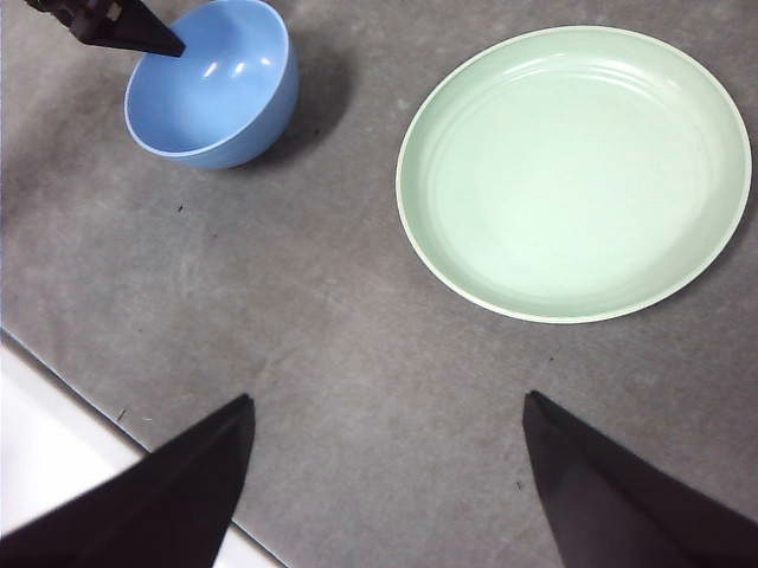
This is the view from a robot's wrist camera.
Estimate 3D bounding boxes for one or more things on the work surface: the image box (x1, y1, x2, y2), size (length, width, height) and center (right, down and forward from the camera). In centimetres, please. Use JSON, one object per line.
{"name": "light green plate", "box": [397, 26, 751, 323], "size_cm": [19.4, 19.1, 2.5], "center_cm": [11.2, -7.0, 33.1]}

